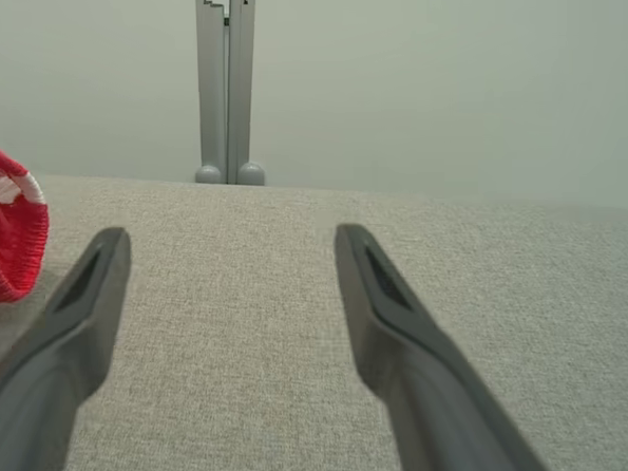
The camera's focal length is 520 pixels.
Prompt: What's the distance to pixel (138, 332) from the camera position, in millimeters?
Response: 255 millimeters

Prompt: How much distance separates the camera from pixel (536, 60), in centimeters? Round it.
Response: 66 centimeters

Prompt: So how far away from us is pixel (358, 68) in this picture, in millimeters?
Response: 643 millimeters

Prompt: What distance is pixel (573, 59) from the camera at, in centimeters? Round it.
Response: 67 centimeters

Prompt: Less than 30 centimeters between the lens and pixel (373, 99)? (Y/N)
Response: N

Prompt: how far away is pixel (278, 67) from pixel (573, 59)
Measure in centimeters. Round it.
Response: 35 centimeters

